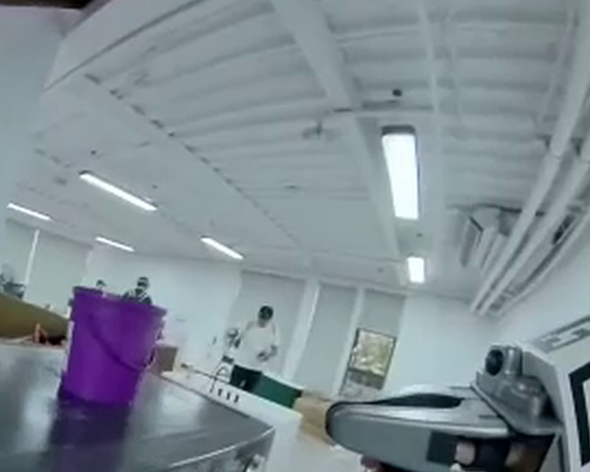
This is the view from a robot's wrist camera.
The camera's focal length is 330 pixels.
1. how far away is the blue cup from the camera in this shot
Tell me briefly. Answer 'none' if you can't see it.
none
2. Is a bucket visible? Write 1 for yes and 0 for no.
1
